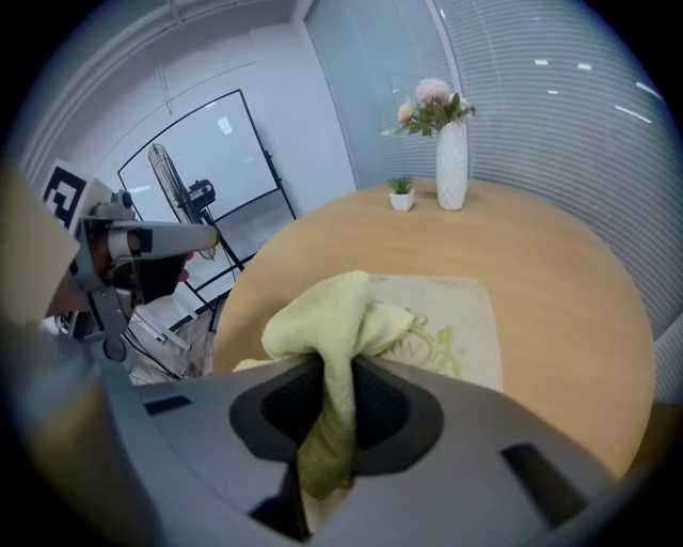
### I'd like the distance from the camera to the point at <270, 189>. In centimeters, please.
Estimated at 117.1 cm.

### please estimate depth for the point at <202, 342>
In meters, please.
Roughly 1.252 m.

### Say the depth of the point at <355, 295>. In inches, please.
The point at <355, 295> sits about 4.6 in away.

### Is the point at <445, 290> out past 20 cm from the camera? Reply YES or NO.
NO

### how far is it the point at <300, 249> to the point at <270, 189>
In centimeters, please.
About 113.4 cm apart.

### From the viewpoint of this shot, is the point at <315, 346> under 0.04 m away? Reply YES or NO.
NO

